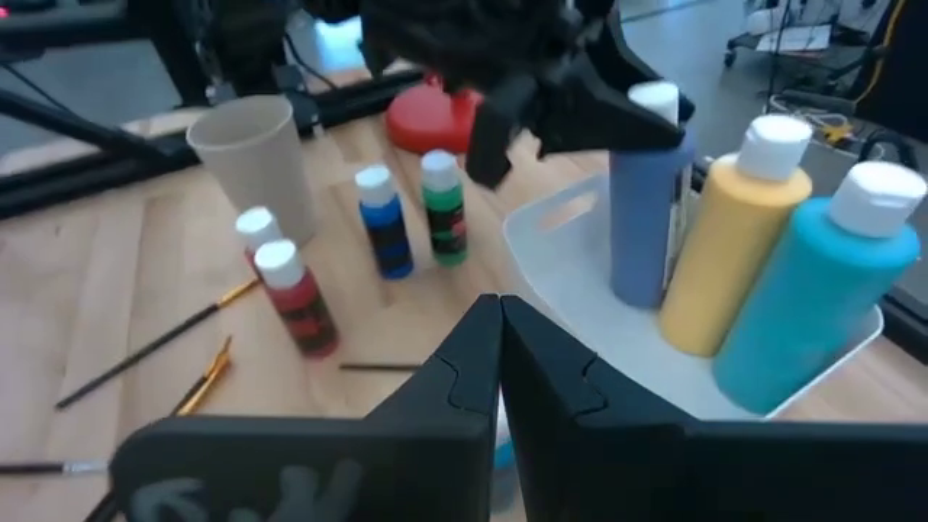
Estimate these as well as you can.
Prompt: To tow the yellow bottle at [759, 183] farther from the blue-filled white-capped bottle at [382, 209], which way should the robot drag it, right or left?
Response: right

Prompt: A robot must reject the incorrect claim about distance to the camera. Which does it reject: the blue bottle at [846, 251] is nearer or the blue-filled white-capped bottle at [382, 209] is nearer?
Response: the blue-filled white-capped bottle is nearer

Prompt: With the gripper at the image centre, which of its sides is less likely to bump the blue bottle at [846, 251], left or right?
Response: left

Prompt: If someone behind the camera can't find the blue-filled white-capped bottle at [382, 209], should I say check to the left or right of the blue bottle at [846, 251]?
Response: left

Prompt: If they were exactly equal in size, which would fill more of the frame: the blue-filled white-capped bottle at [382, 209] or the blue bottle at [846, 251]?
Response: the blue bottle

